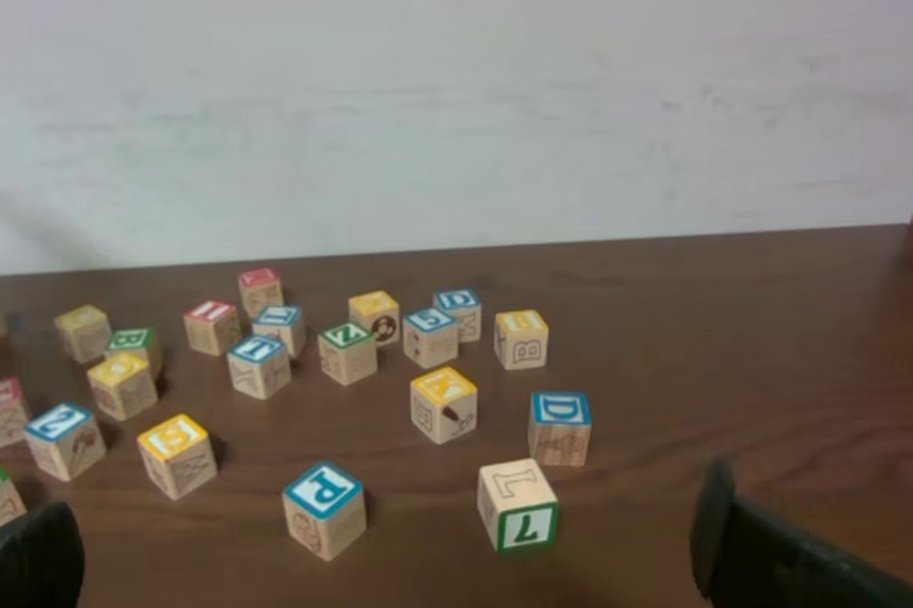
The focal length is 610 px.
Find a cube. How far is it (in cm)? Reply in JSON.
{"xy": [515, 498], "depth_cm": 29.0}
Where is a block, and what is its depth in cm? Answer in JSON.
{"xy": [324, 496], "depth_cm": 29.5}
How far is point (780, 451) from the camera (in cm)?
35.3
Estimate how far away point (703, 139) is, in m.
0.586
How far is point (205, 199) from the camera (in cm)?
59.3
